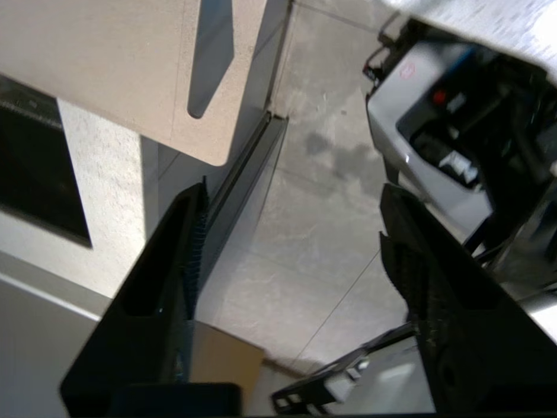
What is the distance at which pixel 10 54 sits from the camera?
1.227 ft

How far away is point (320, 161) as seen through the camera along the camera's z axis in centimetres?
138.9

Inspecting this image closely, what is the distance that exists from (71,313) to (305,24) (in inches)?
36.59

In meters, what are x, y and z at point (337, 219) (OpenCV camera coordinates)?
(0.232, 0.043, 1.565)

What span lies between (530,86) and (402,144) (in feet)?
0.944

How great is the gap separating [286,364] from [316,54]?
2.202 m

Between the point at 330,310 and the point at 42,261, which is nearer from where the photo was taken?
the point at 42,261

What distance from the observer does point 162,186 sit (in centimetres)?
51.9

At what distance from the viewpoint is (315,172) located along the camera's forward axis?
142.9 centimetres

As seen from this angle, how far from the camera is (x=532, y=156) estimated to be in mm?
760

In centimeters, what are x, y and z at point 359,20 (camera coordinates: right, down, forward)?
(21.3, -50.1, 102.4)

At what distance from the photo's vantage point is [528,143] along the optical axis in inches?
31.00

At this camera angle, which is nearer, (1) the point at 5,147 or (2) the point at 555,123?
(1) the point at 5,147

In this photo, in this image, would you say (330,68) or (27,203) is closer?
(27,203)

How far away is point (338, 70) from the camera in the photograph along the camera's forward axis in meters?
1.138

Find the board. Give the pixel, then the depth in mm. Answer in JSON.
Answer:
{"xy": [87, 56], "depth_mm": 349}

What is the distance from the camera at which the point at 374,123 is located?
962mm

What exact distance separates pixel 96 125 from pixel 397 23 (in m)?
0.870
